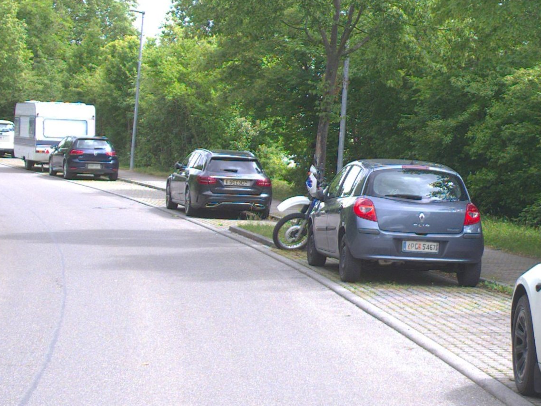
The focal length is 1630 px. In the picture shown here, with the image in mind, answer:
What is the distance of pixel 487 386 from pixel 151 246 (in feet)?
48.0

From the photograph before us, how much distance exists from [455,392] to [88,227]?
20.0 m

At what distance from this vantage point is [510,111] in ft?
108

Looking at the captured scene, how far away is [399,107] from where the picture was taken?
39.1 meters

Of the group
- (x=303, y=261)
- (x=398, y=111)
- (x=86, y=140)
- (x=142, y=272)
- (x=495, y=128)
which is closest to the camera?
(x=142, y=272)

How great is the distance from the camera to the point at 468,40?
94.8 ft

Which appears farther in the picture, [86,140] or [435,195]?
[86,140]

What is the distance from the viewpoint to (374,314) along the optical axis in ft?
53.0

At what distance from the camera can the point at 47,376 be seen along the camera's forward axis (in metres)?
11.8

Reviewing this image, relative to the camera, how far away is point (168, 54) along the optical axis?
5462 centimetres

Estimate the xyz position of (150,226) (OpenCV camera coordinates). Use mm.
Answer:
(-2245, 433, 30658)

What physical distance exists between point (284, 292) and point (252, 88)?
2693cm

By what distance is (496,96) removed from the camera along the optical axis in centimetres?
3446

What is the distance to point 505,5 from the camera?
23.8 metres

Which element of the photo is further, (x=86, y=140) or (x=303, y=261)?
(x=86, y=140)

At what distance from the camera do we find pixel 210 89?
56236 mm

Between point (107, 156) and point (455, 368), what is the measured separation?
41829 millimetres

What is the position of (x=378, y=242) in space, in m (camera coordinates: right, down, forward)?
(1.26, 0.46, 19.00)

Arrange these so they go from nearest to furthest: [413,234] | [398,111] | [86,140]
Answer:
[413,234] < [398,111] < [86,140]

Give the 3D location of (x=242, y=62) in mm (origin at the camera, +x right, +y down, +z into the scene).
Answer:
(-800, -3983, 46535)

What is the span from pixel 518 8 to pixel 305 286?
15.5ft

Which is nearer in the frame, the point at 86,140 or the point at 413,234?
the point at 413,234

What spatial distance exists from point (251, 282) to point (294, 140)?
29.1 m
